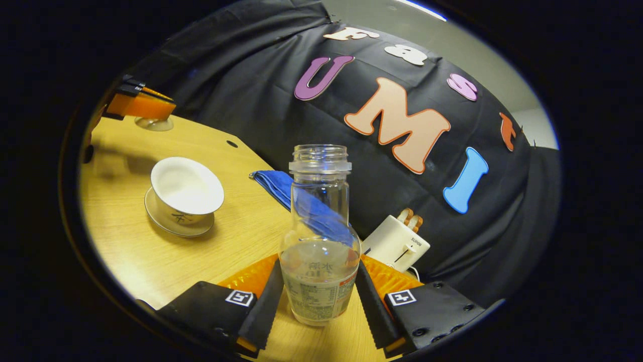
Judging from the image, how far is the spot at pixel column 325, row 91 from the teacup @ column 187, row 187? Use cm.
About 68.2 cm, straight-line.
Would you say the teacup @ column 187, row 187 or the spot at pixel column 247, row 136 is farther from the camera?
Looks like the spot at pixel column 247, row 136.
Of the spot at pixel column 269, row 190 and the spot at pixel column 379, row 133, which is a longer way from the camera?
I think the spot at pixel column 379, row 133.
